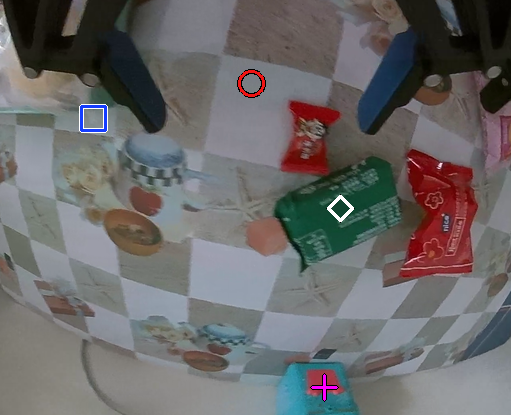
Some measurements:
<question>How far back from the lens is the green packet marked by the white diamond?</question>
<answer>Approx. 13.5 cm.</answer>
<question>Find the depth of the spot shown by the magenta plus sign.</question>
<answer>Approx. 20.4 cm.</answer>
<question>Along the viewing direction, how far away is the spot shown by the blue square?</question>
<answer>Approx. 14.0 cm.</answer>
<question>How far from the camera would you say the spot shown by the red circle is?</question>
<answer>Approx. 13.1 cm.</answer>
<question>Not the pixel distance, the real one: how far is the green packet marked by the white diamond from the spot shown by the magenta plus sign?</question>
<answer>Approx. 20.6 cm.</answer>
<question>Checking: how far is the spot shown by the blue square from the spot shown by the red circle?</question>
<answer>Approx. 11.4 cm.</answer>
